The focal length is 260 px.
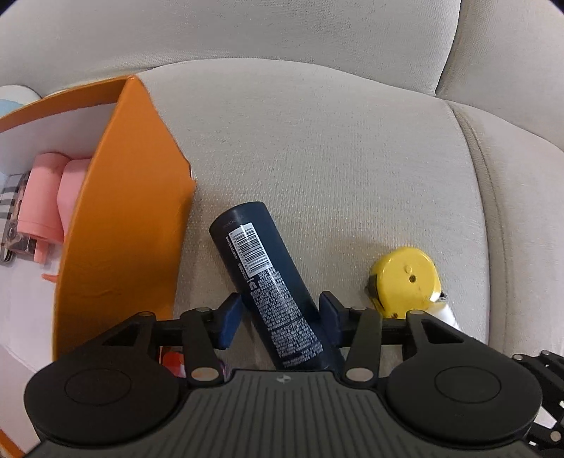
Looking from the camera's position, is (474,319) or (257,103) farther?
(257,103)

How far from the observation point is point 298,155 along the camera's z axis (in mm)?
216

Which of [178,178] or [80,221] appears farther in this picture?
[178,178]

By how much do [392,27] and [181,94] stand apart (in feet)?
0.862

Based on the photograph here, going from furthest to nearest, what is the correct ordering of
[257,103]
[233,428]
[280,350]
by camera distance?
[257,103]
[280,350]
[233,428]

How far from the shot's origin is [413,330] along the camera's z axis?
79mm

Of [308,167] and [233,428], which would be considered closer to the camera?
[233,428]

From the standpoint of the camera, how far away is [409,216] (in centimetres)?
20.4

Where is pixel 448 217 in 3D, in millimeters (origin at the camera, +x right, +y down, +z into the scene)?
(144, -17, 206)

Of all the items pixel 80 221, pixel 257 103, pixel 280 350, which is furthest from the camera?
pixel 257 103

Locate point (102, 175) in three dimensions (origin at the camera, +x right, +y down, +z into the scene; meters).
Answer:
(-0.080, -0.026, 0.090)

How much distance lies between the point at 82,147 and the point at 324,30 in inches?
11.33

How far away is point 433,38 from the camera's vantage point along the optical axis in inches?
8.78

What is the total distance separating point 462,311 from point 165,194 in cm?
24.3

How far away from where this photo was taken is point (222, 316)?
0.105 m

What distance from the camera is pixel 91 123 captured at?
12.8cm

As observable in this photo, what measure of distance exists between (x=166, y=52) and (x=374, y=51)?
0.280m

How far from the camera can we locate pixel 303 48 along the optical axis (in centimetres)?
26.9

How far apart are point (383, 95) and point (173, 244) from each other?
0.850 ft

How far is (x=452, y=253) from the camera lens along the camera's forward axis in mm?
196

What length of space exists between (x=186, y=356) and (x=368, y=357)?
53 mm

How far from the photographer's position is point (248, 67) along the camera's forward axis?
25.7 centimetres

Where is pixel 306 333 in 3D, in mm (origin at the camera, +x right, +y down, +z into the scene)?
(9, 51, 132)
